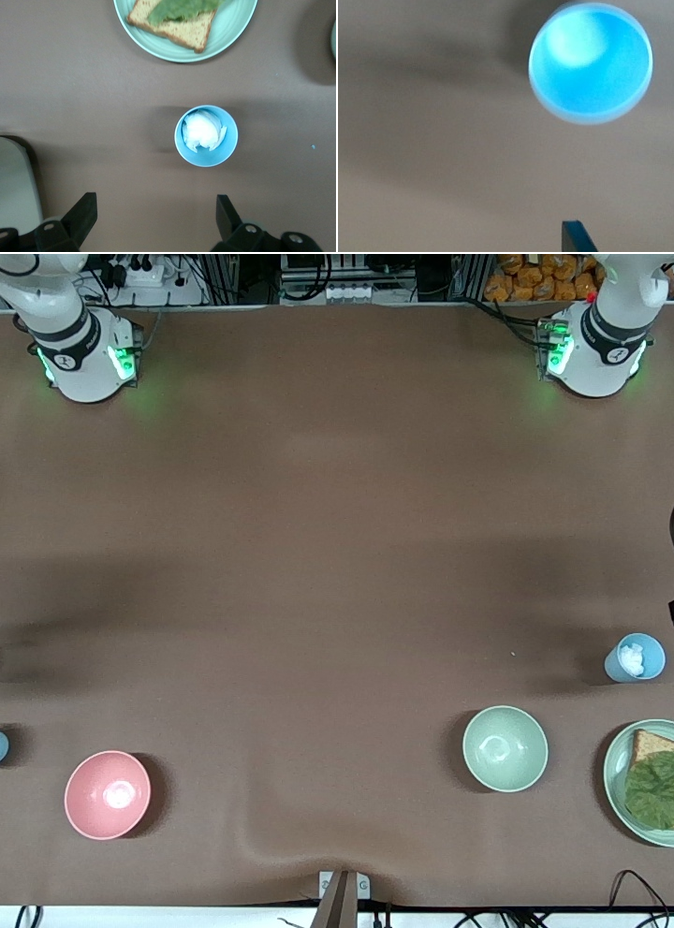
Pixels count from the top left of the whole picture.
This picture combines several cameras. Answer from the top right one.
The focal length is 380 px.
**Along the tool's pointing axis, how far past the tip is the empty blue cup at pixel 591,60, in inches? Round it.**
Around 6 in to go.

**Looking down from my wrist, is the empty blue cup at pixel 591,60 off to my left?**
no

